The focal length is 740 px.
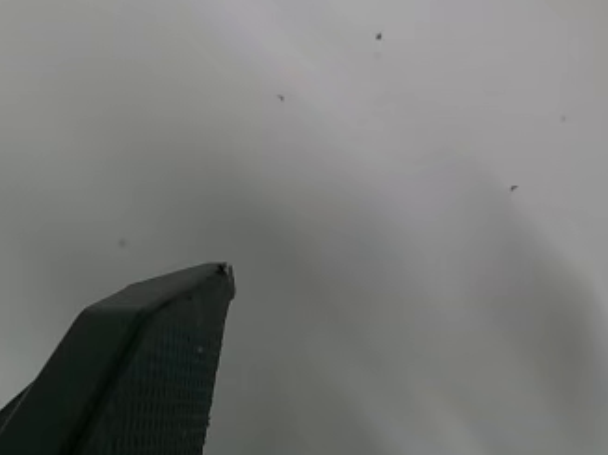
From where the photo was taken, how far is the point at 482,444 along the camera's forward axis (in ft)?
0.43

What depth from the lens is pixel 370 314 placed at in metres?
0.14

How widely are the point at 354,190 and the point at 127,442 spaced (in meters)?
0.09

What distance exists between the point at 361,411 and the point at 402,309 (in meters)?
0.02

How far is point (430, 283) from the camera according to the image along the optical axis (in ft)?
0.47

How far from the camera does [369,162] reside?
0.508 feet

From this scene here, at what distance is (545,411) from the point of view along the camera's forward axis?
13.6 centimetres

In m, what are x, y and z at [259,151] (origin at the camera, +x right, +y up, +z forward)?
(-0.009, 0.016, 0.153)

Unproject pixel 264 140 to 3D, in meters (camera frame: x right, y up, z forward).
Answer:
(-0.008, 0.018, 0.155)

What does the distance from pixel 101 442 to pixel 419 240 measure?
0.303 feet

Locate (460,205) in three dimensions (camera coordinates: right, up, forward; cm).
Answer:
(3.3, 0.5, 15.2)

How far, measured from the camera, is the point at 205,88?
0.16 metres

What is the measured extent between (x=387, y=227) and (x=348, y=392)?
0.04 meters

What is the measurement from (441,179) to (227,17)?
0.196ft

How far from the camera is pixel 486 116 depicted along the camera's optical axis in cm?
16.3

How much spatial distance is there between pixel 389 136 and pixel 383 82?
0.01 meters

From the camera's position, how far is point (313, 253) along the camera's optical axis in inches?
5.69

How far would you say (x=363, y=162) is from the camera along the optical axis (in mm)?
155
